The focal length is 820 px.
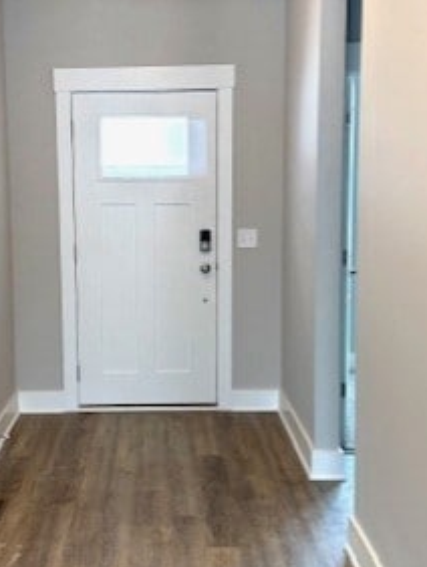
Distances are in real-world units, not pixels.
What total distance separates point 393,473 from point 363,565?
19.7 inches

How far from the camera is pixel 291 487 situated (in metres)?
3.68

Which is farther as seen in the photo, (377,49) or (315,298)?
(315,298)

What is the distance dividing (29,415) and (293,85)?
93.7 inches

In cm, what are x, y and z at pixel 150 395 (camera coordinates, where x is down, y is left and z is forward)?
(67, 38, 488)

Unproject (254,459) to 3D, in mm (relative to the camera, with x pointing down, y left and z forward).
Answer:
(862, -197, 4046)

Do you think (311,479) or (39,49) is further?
(39,49)

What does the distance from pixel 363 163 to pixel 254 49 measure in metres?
1.96

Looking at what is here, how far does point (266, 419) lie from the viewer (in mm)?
4716

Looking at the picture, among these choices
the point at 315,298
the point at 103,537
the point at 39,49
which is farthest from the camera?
the point at 39,49

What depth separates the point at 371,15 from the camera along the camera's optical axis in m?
2.75

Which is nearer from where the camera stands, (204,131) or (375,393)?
(375,393)

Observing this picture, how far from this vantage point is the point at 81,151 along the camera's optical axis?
15.2 feet

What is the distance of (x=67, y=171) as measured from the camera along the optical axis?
4.64 metres

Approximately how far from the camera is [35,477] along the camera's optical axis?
3.76 metres

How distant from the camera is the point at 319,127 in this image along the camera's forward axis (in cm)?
367

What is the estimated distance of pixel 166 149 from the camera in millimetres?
4665

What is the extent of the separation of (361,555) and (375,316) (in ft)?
2.77

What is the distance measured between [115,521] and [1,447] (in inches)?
44.4

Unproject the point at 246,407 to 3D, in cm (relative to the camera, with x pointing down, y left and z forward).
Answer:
(73, -19, 487)

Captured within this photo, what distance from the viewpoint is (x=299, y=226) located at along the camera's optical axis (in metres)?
4.19

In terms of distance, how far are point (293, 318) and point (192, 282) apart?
0.68 metres

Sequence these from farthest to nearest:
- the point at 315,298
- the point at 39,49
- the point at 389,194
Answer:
1. the point at 39,49
2. the point at 315,298
3. the point at 389,194
